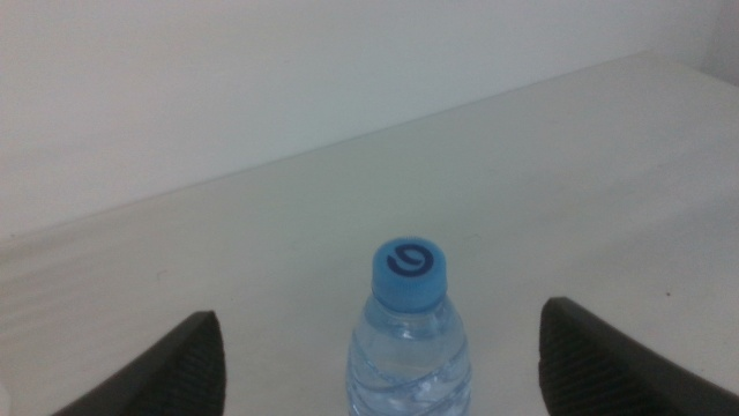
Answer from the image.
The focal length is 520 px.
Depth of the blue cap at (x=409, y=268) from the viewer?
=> 211mm
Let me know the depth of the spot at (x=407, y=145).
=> 611mm
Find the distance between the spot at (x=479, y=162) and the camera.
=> 571mm
